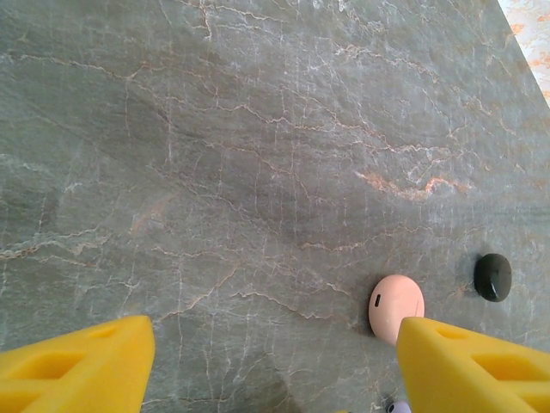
Measured from the camera, the farther of point x=127, y=34 and point x=232, y=77 is point x=232, y=77.
Point x=18, y=302 is at a depth of 122 mm.
Taking point x=263, y=56 as the reference, point x=447, y=181 is farther away by 124 mm.
The distance between the lens and point x=38, y=68 is 127 mm.
